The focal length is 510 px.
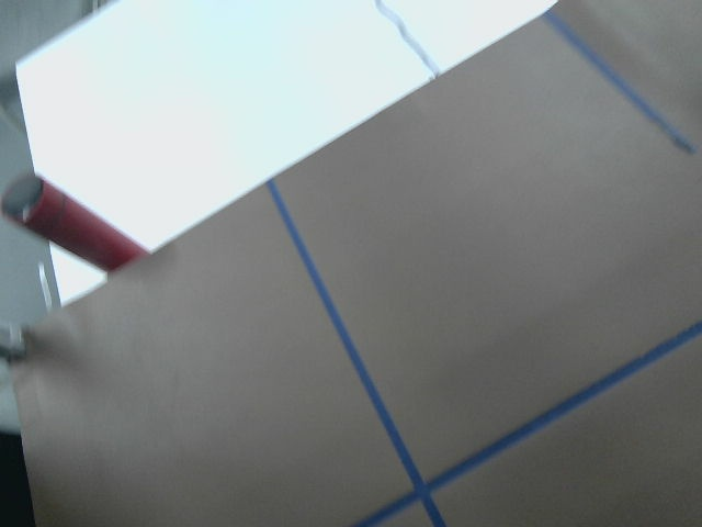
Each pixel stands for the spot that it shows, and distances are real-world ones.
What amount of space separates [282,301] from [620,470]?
0.329m

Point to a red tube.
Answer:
(77, 226)

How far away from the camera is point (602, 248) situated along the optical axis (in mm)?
461

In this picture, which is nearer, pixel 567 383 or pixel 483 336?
pixel 567 383

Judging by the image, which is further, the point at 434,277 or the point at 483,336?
the point at 434,277

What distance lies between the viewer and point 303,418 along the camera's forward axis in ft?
1.551

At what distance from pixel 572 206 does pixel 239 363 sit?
35.5cm

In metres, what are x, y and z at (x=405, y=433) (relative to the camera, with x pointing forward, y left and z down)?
(0.446, -0.047, 0.146)

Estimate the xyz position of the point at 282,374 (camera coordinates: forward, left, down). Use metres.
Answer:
(0.492, 0.067, 0.105)

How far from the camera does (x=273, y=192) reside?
0.564 m

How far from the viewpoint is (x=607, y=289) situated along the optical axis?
1.467ft

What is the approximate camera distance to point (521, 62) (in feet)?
1.795

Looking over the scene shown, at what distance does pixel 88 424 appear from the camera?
0.521 metres

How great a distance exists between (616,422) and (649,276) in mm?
130

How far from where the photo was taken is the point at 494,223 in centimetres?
49.4

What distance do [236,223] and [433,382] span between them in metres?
0.274

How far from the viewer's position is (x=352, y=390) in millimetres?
470

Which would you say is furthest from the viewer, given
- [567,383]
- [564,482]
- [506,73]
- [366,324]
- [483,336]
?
[506,73]
